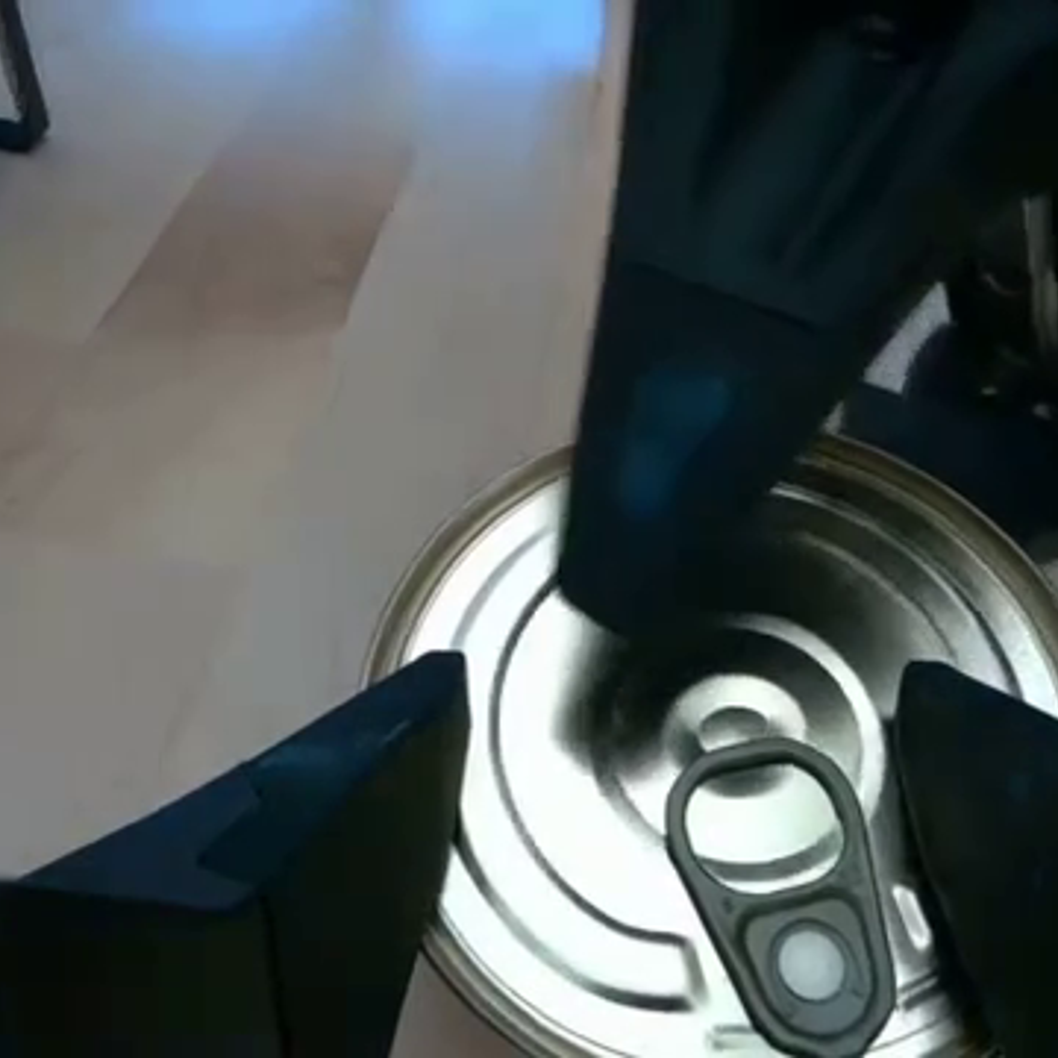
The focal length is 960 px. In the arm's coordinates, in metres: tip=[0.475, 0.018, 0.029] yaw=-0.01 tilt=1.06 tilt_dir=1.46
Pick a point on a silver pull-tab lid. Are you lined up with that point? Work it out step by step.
Silver pull-tab lid: pixel (745, 733)
Going straight down, the gripper lands at: (672, 714)
Error right in the image ≈ 0.008 m
Error up in the image ≈ -0.002 m
Image right, in the arm's axes = (cos(yaw), sin(yaw)) = (cos(-0.01), sin(-0.01)) = (1.000, -0.010)
Image up, in the arm's axes = (-sin(yaw), cos(yaw)) = (0.010, 1.000)
Move = error right × image right + error up × image up = 0.008 × (1.000, -0.010) + (-0.002) × (0.010, 1.000) = (0.008, -0.002) m
Target = tip + move = (0.475, 0.018) + (0.008, -0.002) = (0.483, 0.016) m
Distance to move = √(0.008² + (-0.002)²) = 0.008 m
Lined up (within 0.02 m)? 0.008 < 0.02, so yes
